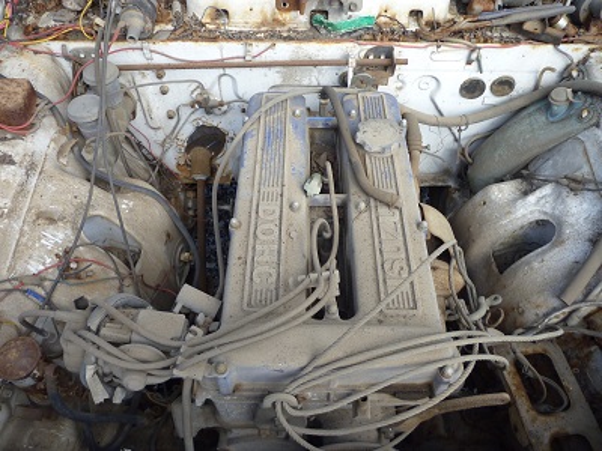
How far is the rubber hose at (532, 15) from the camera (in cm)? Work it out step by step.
Endpoints: (491, 21), (574, 6)
Actual size ≈ 17.2 cm
Apparent size = √((574 − 491)² + (21 − 6)²) = 84 px
Focal length ≈ 490 px
Depth = focal length × actual size ÷ apparent size = 490 × 17.2 ÷ 84 = 100.3 cm
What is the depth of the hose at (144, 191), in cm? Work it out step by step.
Endpoints: (77, 146), (197, 276)
Actual size ≈ 31.0 cm
Apparent size = √((197 − 77)² + (276 − 146)²) = 177 px
Depth = focal length × actual size ÷ apparent size = 490 × 31.0 ÷ 177 = 85.8 cm
